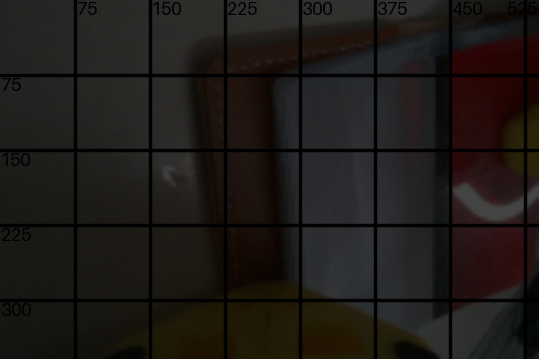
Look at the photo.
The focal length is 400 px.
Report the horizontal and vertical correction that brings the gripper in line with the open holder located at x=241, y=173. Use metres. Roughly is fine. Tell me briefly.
That's 0.01 metres left and 0.03 metres up.
